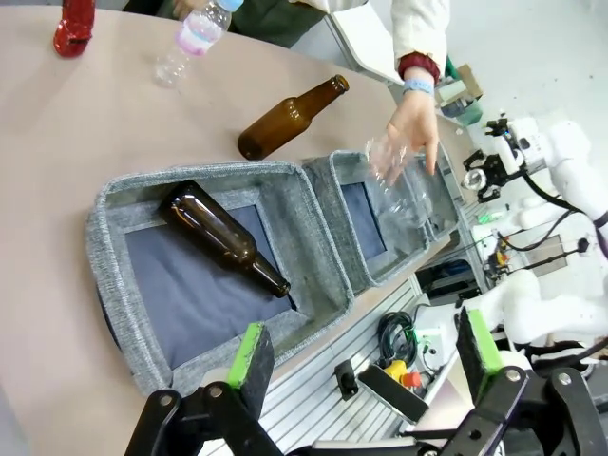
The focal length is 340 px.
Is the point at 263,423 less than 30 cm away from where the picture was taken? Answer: no
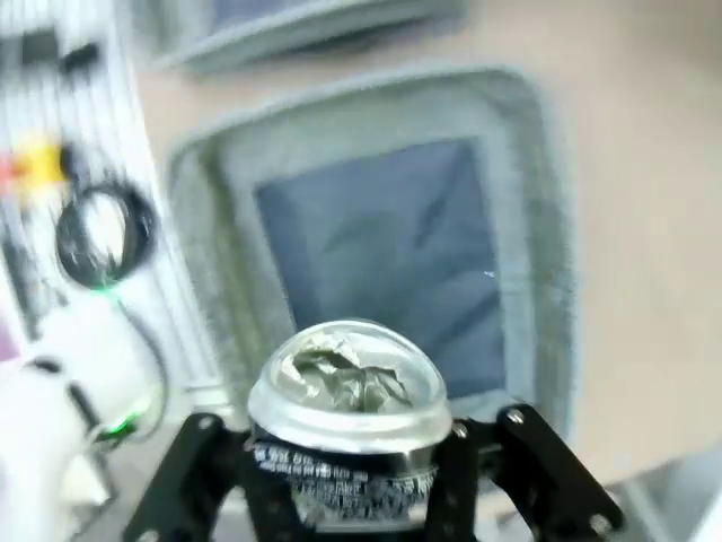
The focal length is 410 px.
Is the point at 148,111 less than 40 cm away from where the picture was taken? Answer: yes
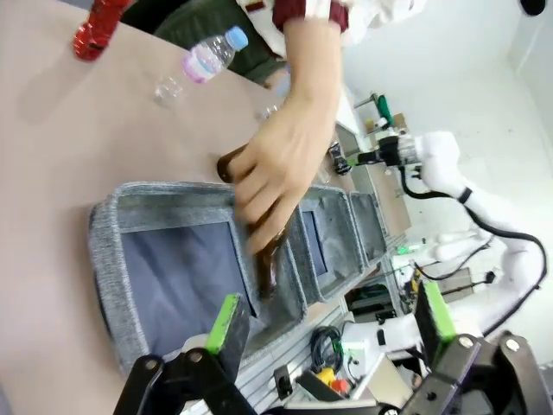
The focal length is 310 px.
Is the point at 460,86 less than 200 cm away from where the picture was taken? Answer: no
